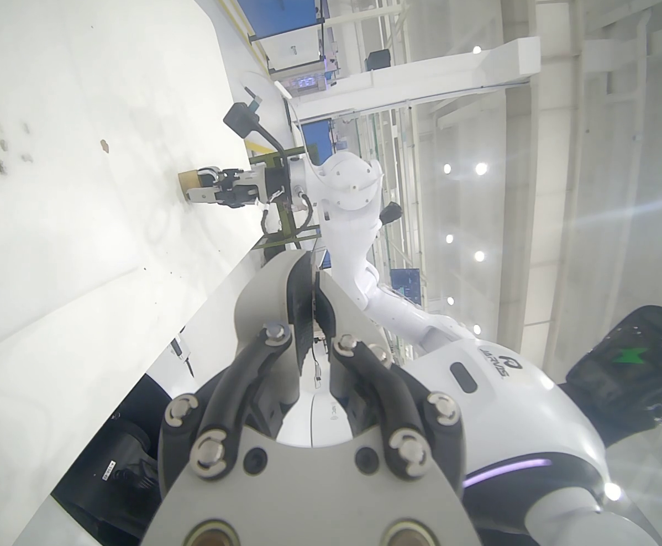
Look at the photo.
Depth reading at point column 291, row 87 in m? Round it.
roughly 4.6 meters
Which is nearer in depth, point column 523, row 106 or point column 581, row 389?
point column 581, row 389
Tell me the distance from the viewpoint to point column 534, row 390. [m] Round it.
roughly 0.4 meters
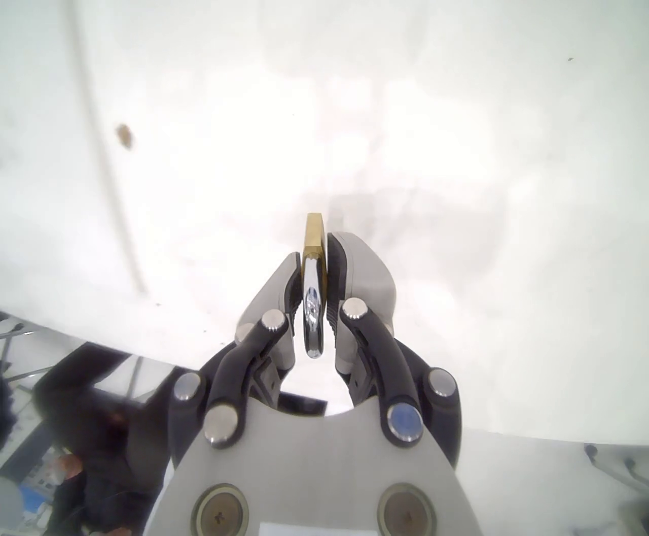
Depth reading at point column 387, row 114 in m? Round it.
roughly 0.1 meters
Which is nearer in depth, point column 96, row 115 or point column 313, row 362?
point column 96, row 115
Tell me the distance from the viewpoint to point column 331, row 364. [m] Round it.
roughly 0.2 meters
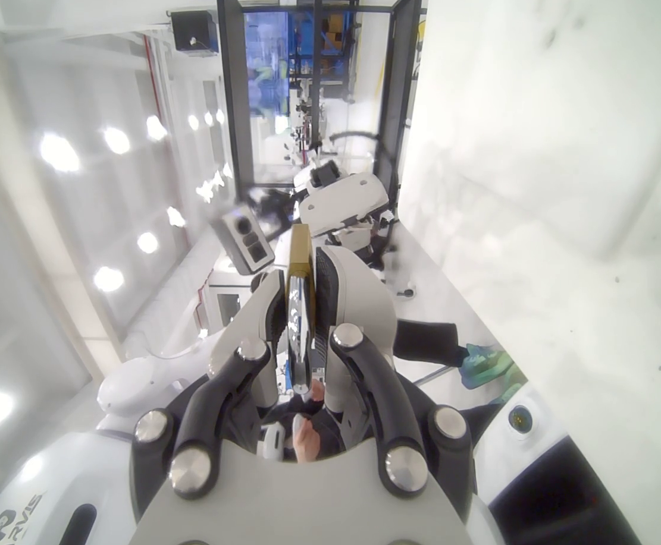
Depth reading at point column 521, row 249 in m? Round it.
roughly 0.2 meters
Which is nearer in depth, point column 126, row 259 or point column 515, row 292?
point column 515, row 292
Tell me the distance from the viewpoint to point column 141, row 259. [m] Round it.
roughly 4.3 meters
